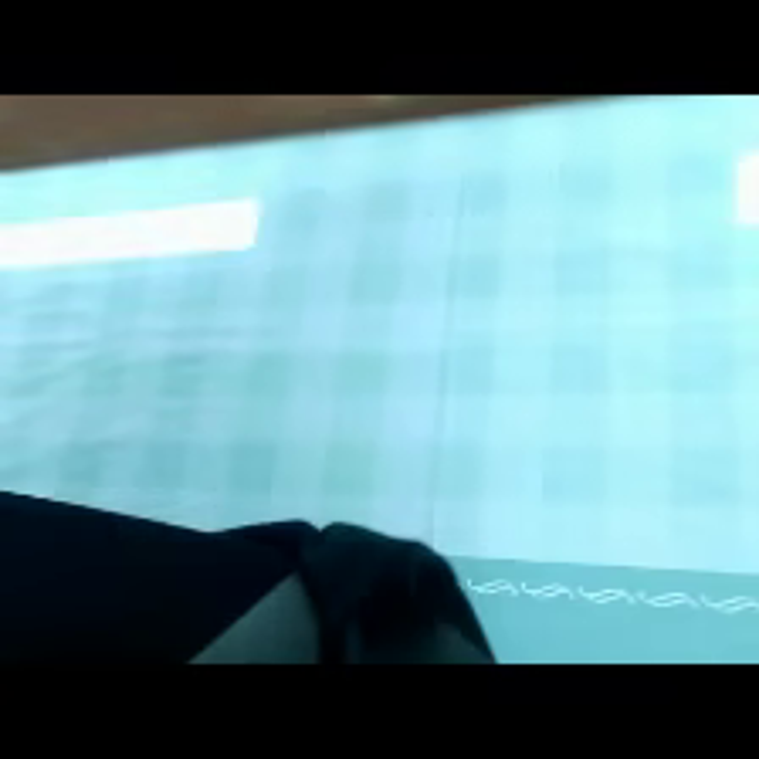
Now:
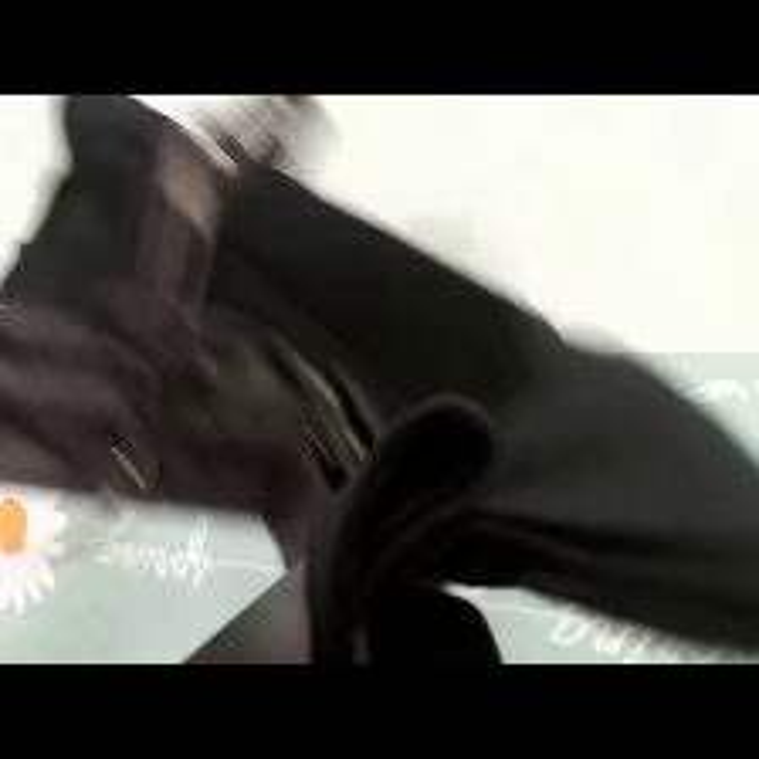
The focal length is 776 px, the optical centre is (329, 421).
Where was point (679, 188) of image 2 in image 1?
[521, 434]
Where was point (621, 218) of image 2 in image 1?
[482, 451]
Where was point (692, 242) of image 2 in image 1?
[531, 473]
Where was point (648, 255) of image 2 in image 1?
[501, 480]
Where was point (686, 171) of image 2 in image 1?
[525, 422]
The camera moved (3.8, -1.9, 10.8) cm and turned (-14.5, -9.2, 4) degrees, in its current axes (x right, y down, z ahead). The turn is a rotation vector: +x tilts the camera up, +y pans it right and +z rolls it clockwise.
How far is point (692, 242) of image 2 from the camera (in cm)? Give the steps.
In image 1: (531, 473)
Lens distortion: small
Without the rotation = (531, 473) rotated by (14.5, 9.2, -4) degrees = (673, 252)
Disparity in x = 673 - 692 = -19 px
Pixels from centre = 673 - 329 = 344 px
Depth = (focal length * move right - pixels from centre * move ahead) / disparity = (776 * 3.8 - 344 * 10.8) / (-19) = (2948.8 - 3715.2) / (-19) = -766.4 / (-19) = 40.3 cm
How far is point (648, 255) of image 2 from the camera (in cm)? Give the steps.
In image 1: (501, 480)
Lens distortion: small
Without the rotation = (501, 480) rotated by (14.5, 9.2, -4) degrees = (639, 262)
Disparity in x = 639 - 648 = -9 px, too small to triangulate
Estimated depth ≈ 41.1 cm
